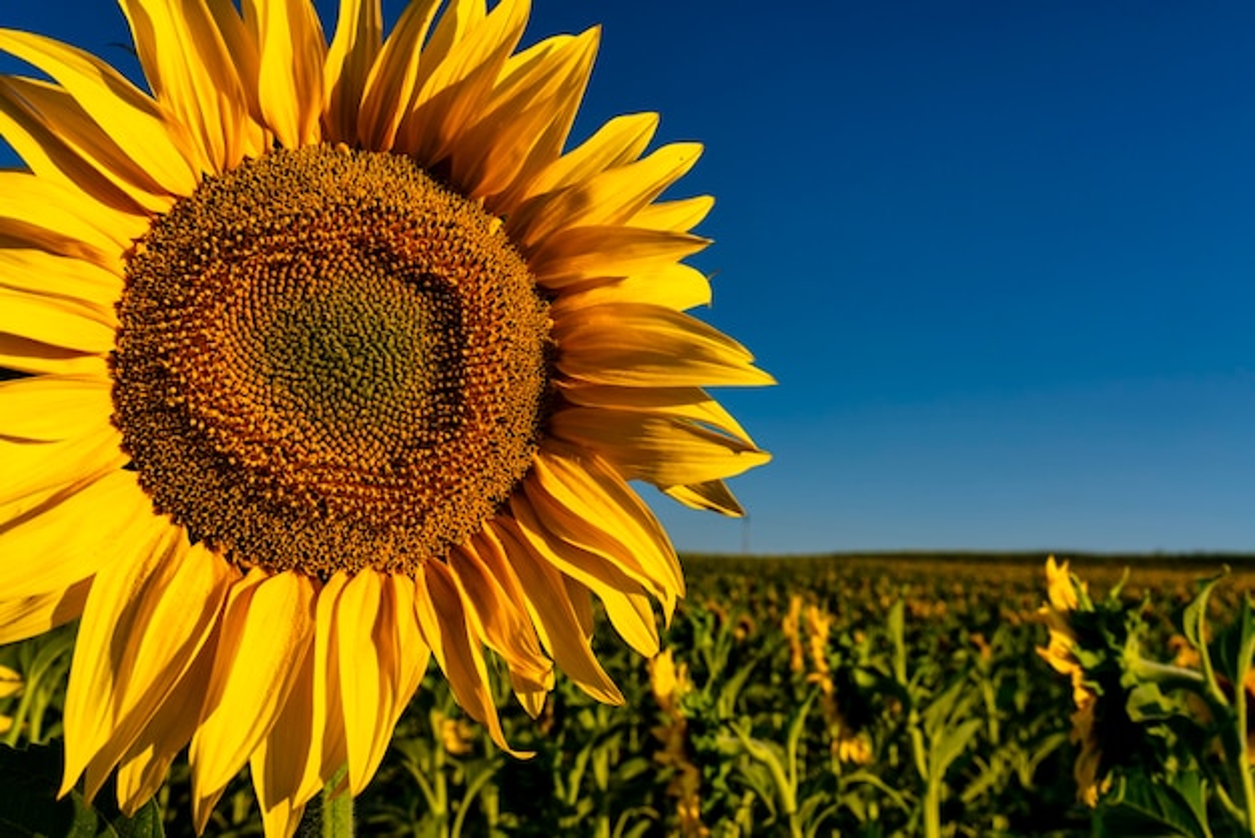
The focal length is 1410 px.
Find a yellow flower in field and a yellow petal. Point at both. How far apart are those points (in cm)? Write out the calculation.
Yellow flower in field: pixel (1075, 672), depth ≈ 110.0 cm
Yellow petal: pixel (137, 646), depth ≈ 46.3 cm
Gap in the image plane ≈ 52.4 cm
Depth gap = 110.0 - 46.3 = 63.7 cm
Total distance = sqrt(gap in the image plane^2 + depth gap^2) = sqrt(52.4^2 + 63.7^2) = 82.5 cm
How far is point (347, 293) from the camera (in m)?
0.516
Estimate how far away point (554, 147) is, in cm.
50.4
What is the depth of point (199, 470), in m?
0.496
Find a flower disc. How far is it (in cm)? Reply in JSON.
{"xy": [329, 363], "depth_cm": 50.6}
